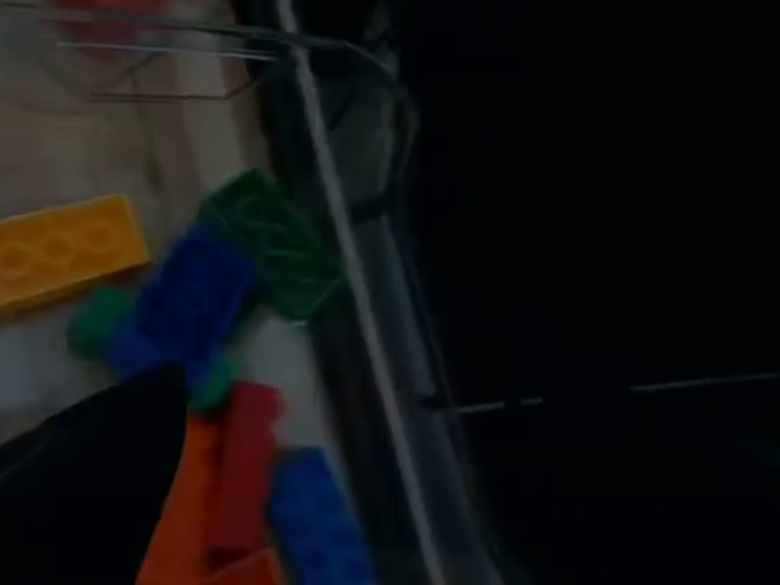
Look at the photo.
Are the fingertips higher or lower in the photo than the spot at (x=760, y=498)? Higher.
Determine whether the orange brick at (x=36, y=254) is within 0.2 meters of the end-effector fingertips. Yes.
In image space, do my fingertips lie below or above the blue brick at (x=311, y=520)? Above.
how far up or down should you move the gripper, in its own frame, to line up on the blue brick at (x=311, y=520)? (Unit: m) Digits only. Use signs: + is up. -0.11
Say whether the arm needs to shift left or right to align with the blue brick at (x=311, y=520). left
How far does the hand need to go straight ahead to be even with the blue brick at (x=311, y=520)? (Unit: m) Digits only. 0.08
